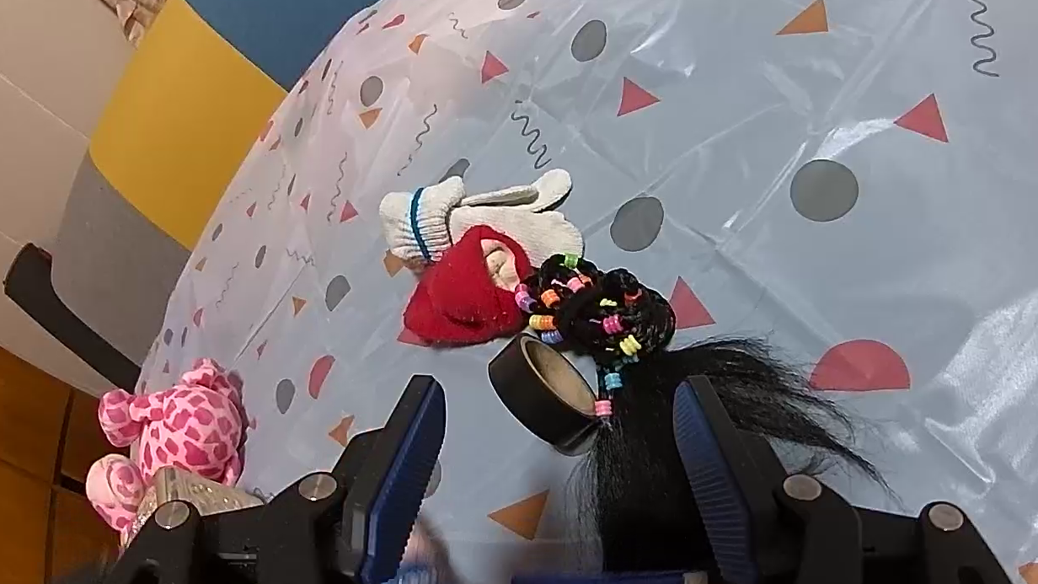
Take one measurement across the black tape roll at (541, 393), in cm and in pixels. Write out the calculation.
Physical size ≈ 5.1 cm
Edges: (502, 349), (589, 437)
Size in the image = √((589 - 502)² + (437 - 349)²) = 124 px
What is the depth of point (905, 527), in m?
0.06
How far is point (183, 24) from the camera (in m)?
0.67
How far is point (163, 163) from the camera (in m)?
0.74
